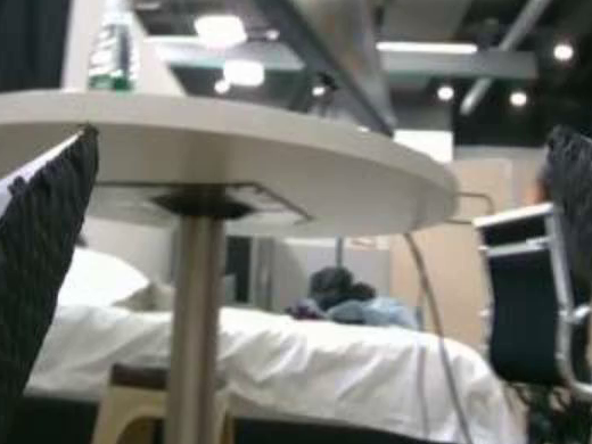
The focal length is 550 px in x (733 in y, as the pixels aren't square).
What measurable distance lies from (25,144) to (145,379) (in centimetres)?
96.1

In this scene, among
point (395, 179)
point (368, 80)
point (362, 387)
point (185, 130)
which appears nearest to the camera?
point (185, 130)

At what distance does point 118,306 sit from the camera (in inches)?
80.65

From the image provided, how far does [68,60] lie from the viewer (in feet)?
9.366

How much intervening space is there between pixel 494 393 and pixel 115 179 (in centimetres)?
138.1

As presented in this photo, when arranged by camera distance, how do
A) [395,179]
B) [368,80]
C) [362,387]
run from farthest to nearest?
[362,387], [368,80], [395,179]

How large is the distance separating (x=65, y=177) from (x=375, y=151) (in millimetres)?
462

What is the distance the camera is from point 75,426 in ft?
6.326

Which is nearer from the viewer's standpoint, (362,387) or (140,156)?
(140,156)

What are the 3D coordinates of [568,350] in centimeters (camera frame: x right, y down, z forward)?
(89.9, 31.3, 187.8)

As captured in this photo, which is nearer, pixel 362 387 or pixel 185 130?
pixel 185 130

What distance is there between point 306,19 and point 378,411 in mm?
1311

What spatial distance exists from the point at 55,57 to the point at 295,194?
242.2cm

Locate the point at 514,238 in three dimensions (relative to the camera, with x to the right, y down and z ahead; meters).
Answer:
(0.832, 0.043, 2.143)

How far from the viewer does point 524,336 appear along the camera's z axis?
211.0 centimetres

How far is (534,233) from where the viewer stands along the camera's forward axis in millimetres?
2045

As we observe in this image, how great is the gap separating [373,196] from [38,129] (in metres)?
0.390

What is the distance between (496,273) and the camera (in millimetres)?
2224

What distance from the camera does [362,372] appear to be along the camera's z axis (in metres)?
1.774

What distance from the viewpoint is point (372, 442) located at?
1.745 m

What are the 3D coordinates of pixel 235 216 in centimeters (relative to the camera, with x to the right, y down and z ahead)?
(-9.5, -0.7, 86.2)

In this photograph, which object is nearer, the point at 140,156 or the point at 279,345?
the point at 140,156

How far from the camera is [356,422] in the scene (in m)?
1.764
